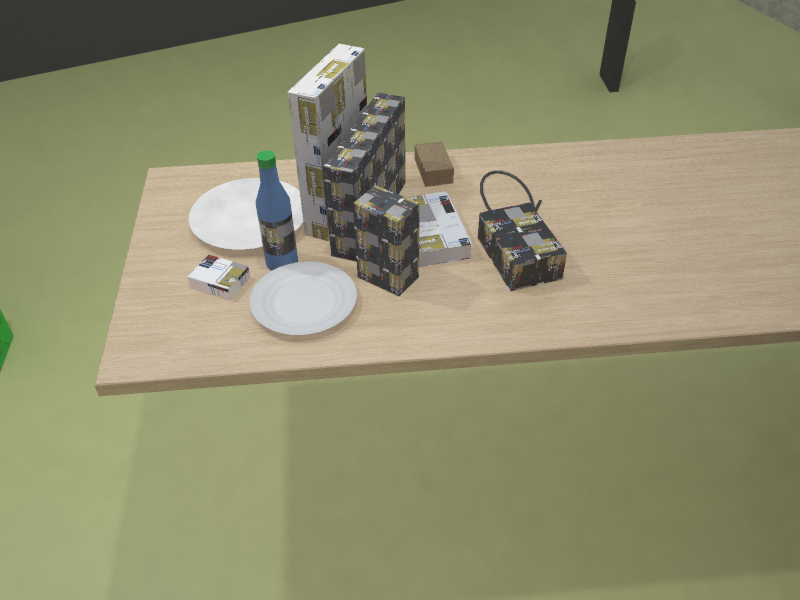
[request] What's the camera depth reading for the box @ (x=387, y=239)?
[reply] 1.31 meters.
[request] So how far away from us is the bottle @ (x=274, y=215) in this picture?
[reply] 1.34 meters.
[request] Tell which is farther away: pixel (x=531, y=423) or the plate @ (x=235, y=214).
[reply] Pixel (x=531, y=423).
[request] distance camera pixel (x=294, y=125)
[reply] 1.34 meters.
